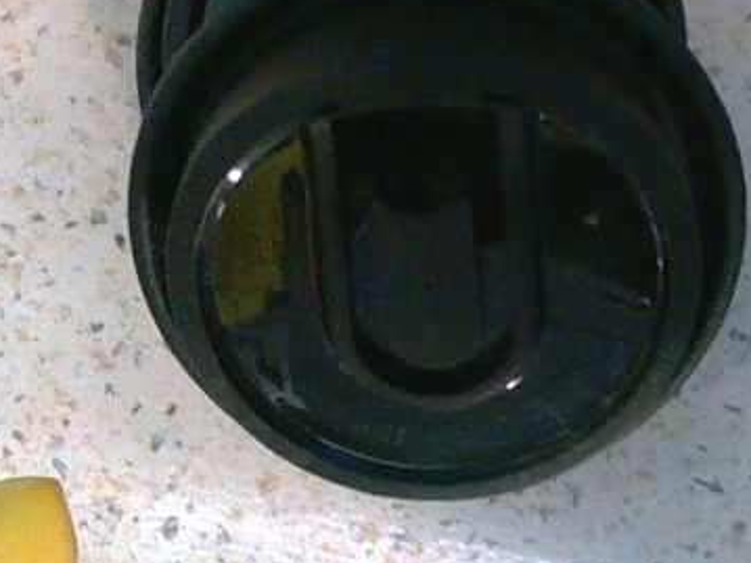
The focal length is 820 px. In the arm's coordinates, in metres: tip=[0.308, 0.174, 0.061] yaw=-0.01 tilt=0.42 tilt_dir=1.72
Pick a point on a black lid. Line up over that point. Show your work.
Black lid: at (434, 258)
Spot straight below the gripper: (449, 449)
Error right in the image ≈ -0.001 m
Error up in the image ≈ 0.029 m
Image right, in the arm's axes = (cos(yaw), sin(yaw)) = (cos(-0.01), sin(-0.01)) = (1.000, -0.010)
Image up, in the arm's axes = (-sin(yaw), cos(yaw)) = (0.010, 1.000)
Move = error right * image right + error up * image up = -0.001 * (1.000, -0.010) + 0.029 * (0.010, 1.000) = (-0.001, 0.029) m
Target = tip + move = (0.308, 0.174) + (-0.001, 0.029) = (0.307, 0.203) m
Distance to move = sqrt((-0.001)^2 + 0.029^2) = 0.029 m
Lined up before moving (within 0.02 m)? 0.029 >= 0.02, so no
